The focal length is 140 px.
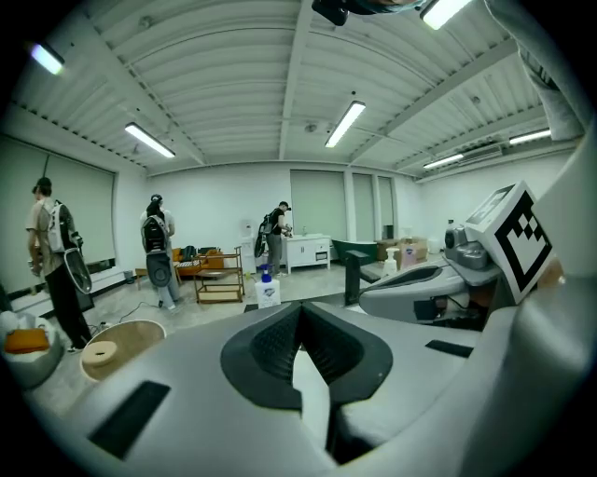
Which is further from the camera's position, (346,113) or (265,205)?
(265,205)

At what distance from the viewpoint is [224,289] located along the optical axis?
6.647 ft

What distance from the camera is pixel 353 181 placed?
4.051m

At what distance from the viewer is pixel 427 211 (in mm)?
4238

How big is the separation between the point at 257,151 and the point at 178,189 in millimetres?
2374

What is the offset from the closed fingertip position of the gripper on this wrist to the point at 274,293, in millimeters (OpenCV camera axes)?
(-84, 127, 302)

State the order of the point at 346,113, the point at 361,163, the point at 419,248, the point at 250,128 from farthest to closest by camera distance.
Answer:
the point at 361,163 > the point at 419,248 > the point at 250,128 > the point at 346,113

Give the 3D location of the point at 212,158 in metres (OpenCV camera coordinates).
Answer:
(-2.196, -1.932, 2.983)

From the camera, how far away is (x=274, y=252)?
284.6cm

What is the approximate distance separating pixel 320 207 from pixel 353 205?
0.998 m

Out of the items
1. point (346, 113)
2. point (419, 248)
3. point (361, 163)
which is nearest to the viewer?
point (346, 113)

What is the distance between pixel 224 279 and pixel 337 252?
2.771 m

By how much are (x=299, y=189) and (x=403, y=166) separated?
3.377m

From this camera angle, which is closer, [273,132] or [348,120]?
[348,120]

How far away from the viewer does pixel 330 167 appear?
149.28 inches

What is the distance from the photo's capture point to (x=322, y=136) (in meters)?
2.678

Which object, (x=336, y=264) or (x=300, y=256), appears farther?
(x=336, y=264)

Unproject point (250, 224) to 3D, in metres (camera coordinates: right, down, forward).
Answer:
(-1.204, -0.255, 3.369)

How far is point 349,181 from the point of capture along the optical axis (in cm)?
392.2

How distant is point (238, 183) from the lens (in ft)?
10.961

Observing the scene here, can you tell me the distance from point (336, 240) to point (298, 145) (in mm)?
2489

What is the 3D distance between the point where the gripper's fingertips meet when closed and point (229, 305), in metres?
2.200

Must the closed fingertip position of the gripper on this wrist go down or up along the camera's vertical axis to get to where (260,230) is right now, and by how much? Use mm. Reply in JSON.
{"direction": "up", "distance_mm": 150}

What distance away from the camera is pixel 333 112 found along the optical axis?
1903 mm

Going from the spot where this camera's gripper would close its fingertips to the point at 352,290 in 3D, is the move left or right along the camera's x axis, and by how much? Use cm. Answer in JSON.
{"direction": "right", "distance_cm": 18.5}

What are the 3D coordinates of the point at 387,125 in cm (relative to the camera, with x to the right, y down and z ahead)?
(171.0, -214.4, 206.9)

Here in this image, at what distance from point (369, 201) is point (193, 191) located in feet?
16.865
